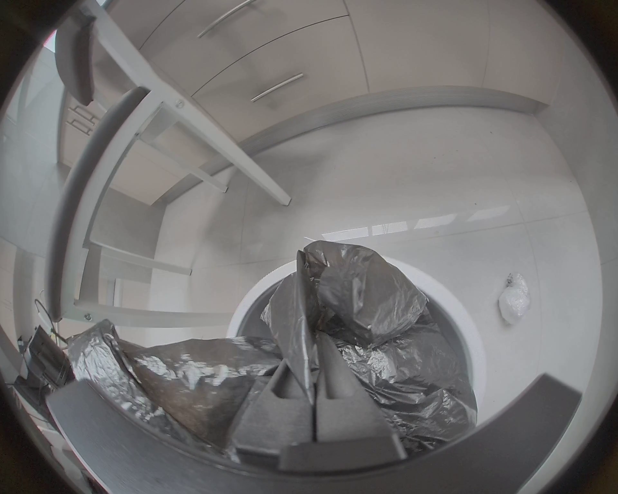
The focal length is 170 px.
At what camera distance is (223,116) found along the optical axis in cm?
39.4

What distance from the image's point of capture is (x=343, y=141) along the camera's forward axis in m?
0.466

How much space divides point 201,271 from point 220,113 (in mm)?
546

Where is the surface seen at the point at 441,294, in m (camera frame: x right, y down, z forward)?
(0.090, 0.032, 0.093)

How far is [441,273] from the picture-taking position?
28.4 cm

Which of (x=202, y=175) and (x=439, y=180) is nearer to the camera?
(x=439, y=180)

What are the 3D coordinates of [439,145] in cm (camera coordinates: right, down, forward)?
(36.4, -28.3, 34.3)

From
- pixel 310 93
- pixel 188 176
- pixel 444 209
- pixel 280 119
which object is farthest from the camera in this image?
pixel 188 176

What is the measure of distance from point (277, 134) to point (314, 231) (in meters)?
0.419

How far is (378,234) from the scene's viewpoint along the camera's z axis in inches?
14.11

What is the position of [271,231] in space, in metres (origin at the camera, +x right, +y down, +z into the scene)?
(-0.108, -0.046, 0.478)

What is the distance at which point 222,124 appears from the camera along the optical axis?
1.380 feet

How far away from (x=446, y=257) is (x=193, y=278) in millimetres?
809

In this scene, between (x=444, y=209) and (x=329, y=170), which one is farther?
(x=329, y=170)

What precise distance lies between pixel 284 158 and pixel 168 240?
2.532 ft

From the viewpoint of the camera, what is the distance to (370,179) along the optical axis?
0.399 meters

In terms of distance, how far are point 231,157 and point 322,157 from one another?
29.5 centimetres

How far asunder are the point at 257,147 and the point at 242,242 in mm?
395

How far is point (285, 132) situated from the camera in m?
0.541

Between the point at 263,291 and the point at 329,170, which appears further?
the point at 329,170

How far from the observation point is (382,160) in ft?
1.315

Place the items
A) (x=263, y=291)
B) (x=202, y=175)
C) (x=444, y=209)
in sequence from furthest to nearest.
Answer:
(x=202, y=175)
(x=444, y=209)
(x=263, y=291)

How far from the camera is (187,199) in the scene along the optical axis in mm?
763
